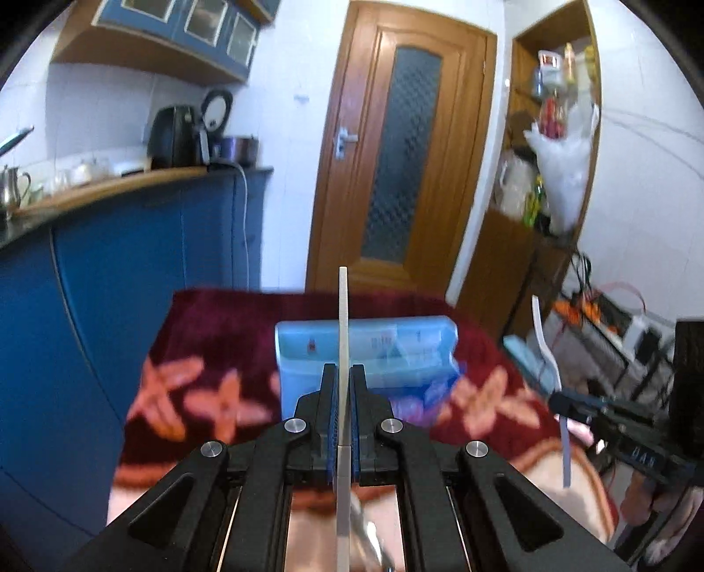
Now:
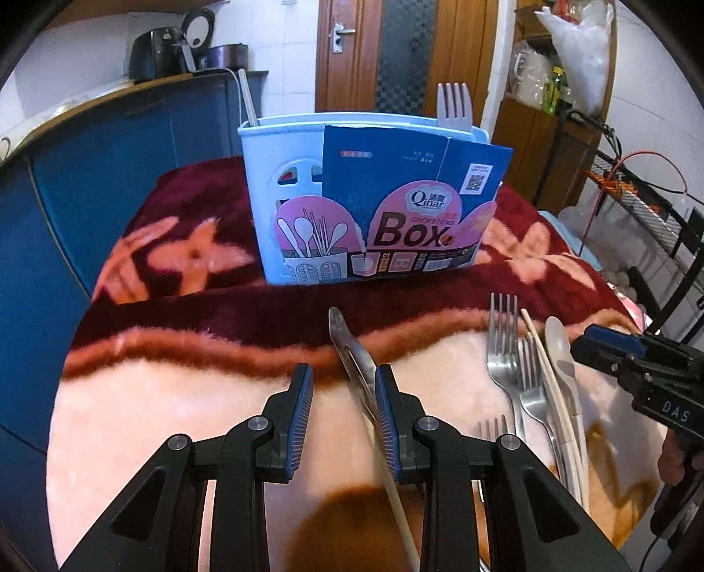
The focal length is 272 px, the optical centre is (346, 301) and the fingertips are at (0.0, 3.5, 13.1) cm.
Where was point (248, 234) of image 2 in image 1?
[267, 394]
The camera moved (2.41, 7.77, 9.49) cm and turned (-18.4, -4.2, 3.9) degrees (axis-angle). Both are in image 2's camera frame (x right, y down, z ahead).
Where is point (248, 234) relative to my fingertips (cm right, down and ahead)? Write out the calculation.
In image 1: (267, 394)
Lens distortion: too large to triangulate
Estimated depth ≈ 23.5 cm
Right of the camera ≈ -9.0 cm
Down from the camera ≈ -6.1 cm
Offset = (right, down, depth) − fingertips = (-9.0, -6.1, 23.5) − (0.0, 3.5, 13.1) = (-9.0, -9.6, 10.4) cm
Between the fingers? no
